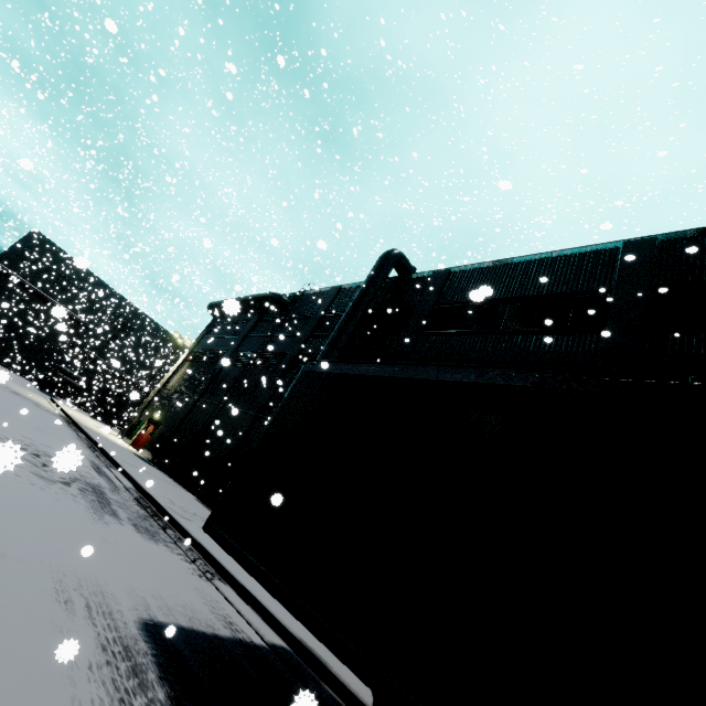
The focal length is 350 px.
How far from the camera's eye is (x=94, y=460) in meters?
13.8

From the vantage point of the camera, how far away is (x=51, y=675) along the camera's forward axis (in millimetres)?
2822

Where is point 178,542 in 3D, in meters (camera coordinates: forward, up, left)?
(8.58, -4.60, 4.25)

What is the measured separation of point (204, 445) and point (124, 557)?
51.5 feet

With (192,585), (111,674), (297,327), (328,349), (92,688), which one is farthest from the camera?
(297,327)

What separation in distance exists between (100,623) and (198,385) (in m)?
24.7

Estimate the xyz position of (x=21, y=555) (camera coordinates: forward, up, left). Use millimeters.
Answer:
(4309, -2471, 4046)

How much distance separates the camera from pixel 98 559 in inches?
211

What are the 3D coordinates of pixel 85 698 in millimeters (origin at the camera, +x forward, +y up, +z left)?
(2799, -2742, 2121)

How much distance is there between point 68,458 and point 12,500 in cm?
596

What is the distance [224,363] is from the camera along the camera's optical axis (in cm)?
590

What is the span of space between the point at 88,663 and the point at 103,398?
43.1 metres

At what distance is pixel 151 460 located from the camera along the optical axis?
22906mm

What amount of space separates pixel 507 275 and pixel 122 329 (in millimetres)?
53402

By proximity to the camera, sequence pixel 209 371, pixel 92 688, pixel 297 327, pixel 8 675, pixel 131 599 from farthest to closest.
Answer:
pixel 209 371, pixel 297 327, pixel 131 599, pixel 92 688, pixel 8 675

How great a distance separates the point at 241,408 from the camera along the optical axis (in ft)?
69.3

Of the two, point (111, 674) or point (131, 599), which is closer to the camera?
point (111, 674)

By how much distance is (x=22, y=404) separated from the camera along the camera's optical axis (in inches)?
723

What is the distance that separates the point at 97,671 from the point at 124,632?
834 millimetres

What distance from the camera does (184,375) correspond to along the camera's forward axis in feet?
97.3

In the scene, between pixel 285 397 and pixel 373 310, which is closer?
pixel 285 397

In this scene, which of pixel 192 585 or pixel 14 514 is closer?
pixel 14 514

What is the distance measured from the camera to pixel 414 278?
19609 mm
